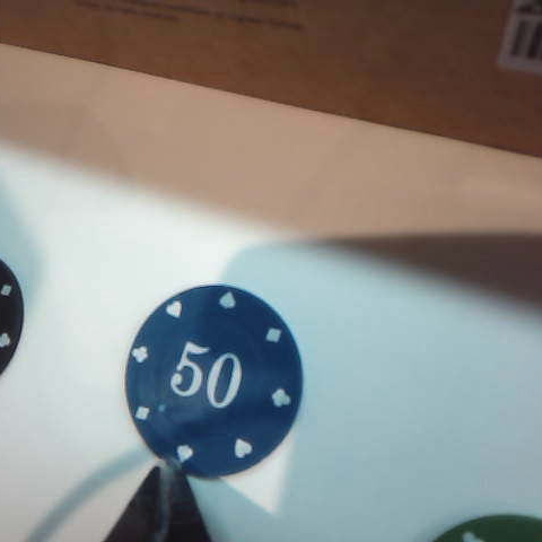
With the gripper fingers opening to 1.1 inches, is the blue chip too wide to fit between them? Reply YES or NO.
YES
To place the blue chip at the barcode sticker, would a person move it down or up in the picture?
Up
To reach the blue chip, which way would the barcode sticker need to slide across the image, right or left?
Left
Measured from the camera, is the barcode sticker farther or closer than the blue chip?
Closer
